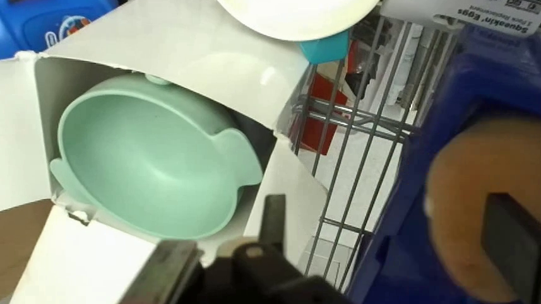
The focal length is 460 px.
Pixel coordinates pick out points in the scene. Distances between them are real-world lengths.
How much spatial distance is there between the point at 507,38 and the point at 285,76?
0.14m

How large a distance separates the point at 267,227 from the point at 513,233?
0.08 m

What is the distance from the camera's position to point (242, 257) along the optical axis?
11.7 centimetres

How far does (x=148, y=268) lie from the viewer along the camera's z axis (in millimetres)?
113

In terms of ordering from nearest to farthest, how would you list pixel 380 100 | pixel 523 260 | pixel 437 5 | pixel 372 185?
pixel 523 260, pixel 437 5, pixel 380 100, pixel 372 185

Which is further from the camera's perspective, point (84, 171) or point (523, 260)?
point (84, 171)

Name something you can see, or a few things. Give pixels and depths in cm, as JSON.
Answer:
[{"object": "box", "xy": [536, 84], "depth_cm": 20.2}, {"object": "white carton", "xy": [181, 30], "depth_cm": 32.0}, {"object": "green bowl", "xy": [151, 157], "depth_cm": 33.2}, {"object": "sponge", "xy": [471, 164], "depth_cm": 18.2}]

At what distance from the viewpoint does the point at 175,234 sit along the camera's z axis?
0.33m

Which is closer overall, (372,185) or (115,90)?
(115,90)

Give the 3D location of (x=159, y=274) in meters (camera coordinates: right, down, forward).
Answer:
(-0.026, 0.029, 0.110)

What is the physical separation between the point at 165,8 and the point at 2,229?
9.89 inches

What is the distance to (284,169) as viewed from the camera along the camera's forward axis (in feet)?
0.93

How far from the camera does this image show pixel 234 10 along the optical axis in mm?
312

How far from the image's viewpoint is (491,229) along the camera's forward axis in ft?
0.51

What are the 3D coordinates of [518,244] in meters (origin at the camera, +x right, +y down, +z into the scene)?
(0.076, 0.028, 0.136)

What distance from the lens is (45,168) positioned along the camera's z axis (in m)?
0.32

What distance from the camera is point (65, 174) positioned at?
0.32 metres

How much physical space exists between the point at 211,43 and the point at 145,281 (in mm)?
232
